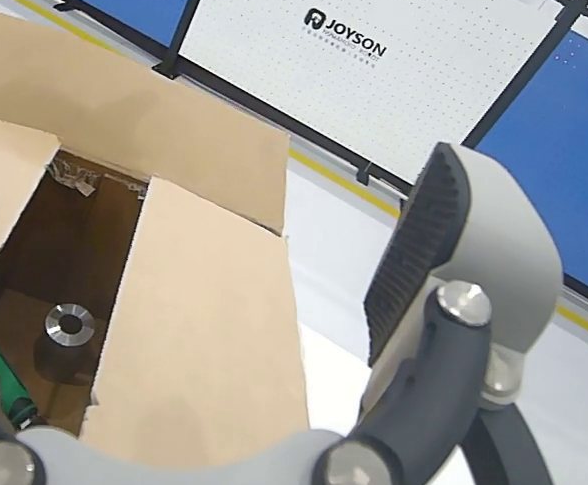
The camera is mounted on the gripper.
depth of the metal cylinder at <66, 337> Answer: 0.36 metres
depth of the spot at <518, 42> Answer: 2.15 metres
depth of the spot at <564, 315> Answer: 2.61 metres
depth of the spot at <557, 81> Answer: 2.21 metres
